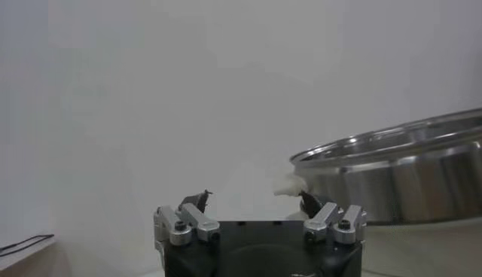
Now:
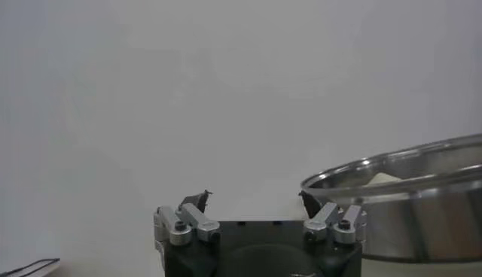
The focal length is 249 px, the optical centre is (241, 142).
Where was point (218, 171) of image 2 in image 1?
[209, 149]
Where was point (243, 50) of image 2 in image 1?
[235, 27]
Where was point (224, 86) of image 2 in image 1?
[216, 64]
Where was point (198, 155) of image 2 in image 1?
[190, 134]
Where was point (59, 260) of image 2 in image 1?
[53, 235]
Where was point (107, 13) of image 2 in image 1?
out of view
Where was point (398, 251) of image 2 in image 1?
[376, 215]
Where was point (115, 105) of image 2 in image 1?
[105, 82]
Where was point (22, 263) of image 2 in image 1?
[16, 239]
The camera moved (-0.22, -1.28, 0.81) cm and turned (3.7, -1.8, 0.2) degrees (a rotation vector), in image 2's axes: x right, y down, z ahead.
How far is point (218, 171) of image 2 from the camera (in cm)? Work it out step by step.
Same point in image 1: (209, 149)
Lens distortion: small
Without the rotation = (209, 149) rotated by (-3.7, 1.8, -0.2) degrees = (217, 165)
Parallax in y = 165 - 171 = -6 px, too small to triangulate
Depth by eye ~ 63.7 cm
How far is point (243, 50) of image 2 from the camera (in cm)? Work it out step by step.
Same point in image 1: (235, 27)
Lens distortion: small
Without the rotation = (235, 27) rotated by (-3.7, 1.8, -0.2) degrees = (243, 46)
Parallax in y = 46 - 50 = -4 px, too small to triangulate
Depth by eye ~ 65.4 cm
